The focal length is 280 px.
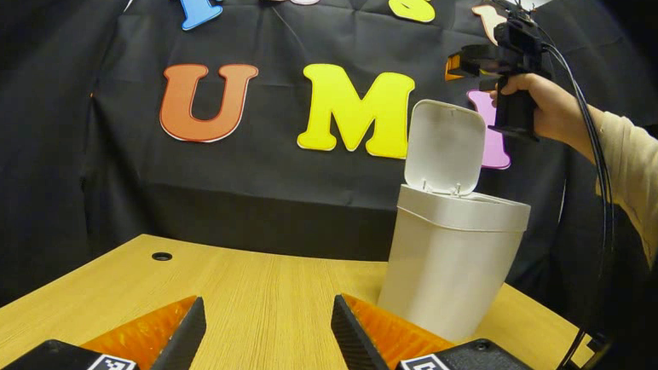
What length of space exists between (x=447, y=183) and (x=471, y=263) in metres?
0.238

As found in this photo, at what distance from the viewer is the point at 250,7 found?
698mm

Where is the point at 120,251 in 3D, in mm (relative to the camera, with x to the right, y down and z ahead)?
(-502, 185, 505)

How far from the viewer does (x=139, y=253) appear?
525 millimetres

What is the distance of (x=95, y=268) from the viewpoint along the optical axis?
0.383 metres

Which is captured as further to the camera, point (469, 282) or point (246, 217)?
point (246, 217)

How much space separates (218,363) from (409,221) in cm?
36.3

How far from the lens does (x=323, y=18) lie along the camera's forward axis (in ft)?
2.400

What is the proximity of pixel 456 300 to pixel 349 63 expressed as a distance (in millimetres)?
730

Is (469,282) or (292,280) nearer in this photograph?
(469,282)

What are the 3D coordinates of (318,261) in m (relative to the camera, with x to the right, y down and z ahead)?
(-0.024, 0.232, 0.707)

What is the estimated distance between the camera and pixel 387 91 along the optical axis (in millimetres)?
759

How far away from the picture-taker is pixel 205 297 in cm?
41.1

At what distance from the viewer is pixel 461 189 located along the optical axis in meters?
0.526

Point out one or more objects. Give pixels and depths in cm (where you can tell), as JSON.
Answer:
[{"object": "wooden counter", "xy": [243, 305], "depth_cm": 41.6}, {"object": "pale sleeve", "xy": [631, 174]}]

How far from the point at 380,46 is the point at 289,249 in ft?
2.480

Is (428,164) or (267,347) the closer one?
(267,347)

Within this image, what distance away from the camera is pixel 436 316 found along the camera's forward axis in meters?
0.328
